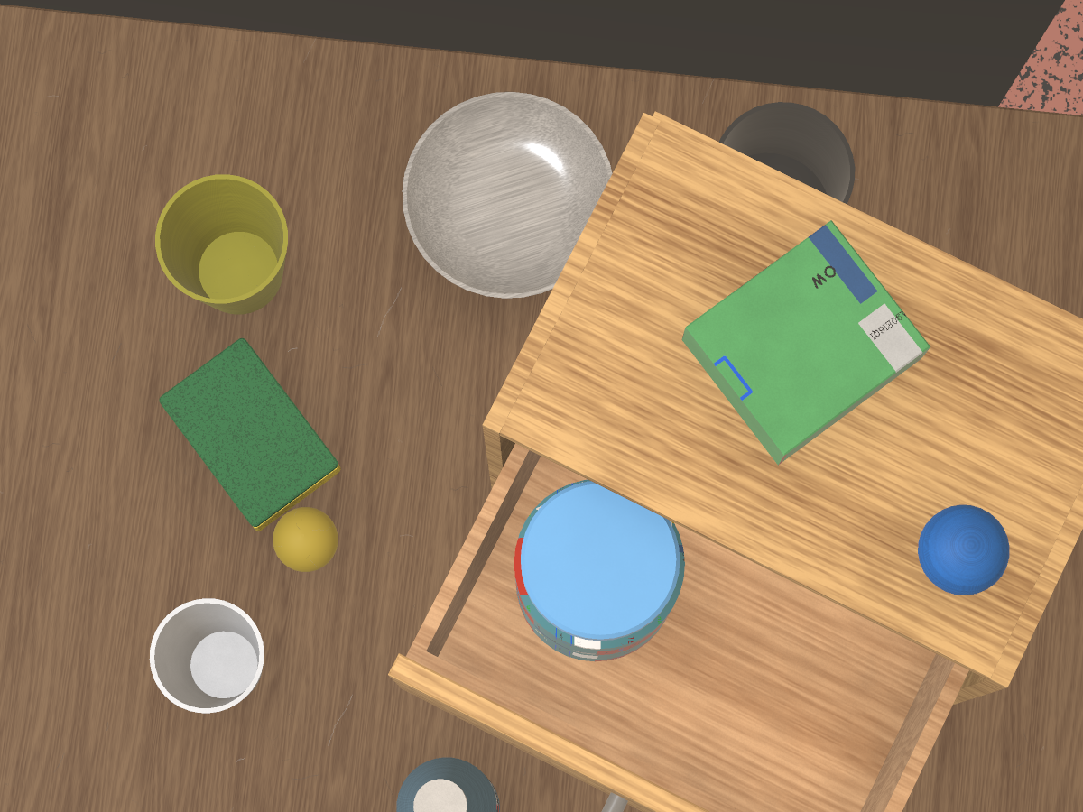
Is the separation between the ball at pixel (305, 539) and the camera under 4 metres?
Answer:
yes
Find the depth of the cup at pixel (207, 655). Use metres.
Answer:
1.64
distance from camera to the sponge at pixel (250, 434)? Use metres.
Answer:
1.64
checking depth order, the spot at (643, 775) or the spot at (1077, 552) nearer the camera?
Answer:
spot at (643, 775)
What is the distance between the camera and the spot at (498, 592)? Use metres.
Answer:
1.36
